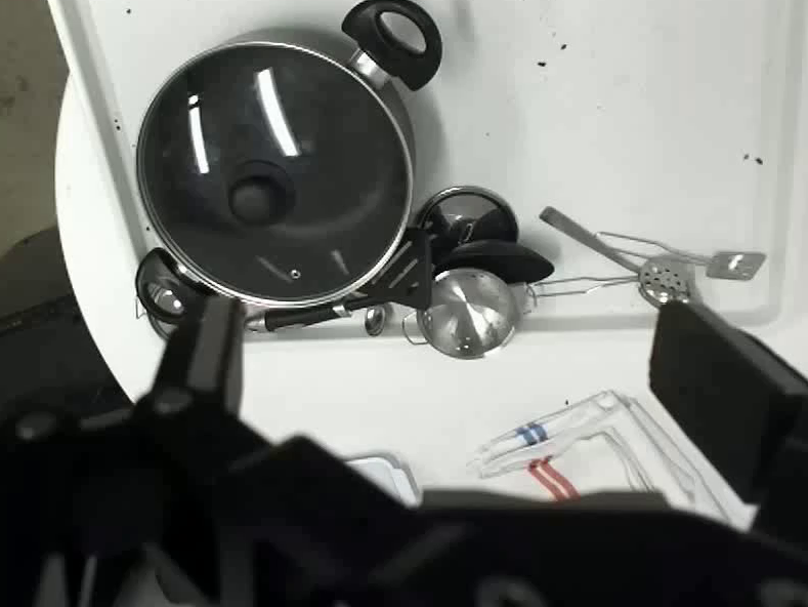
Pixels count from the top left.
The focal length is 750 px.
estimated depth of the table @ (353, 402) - 88.9 centimetres
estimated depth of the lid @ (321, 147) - 65.4 centimetres
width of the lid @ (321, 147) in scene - 25.1 centimetres
